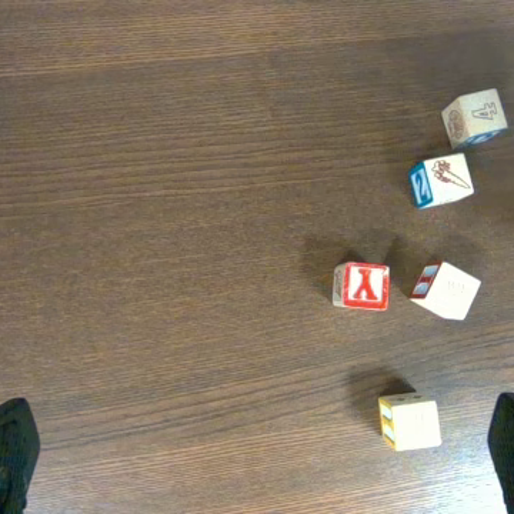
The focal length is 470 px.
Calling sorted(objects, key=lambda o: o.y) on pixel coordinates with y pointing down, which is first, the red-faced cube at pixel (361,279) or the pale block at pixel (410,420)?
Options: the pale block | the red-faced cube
the red-faced cube

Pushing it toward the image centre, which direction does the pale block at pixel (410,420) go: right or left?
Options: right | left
left

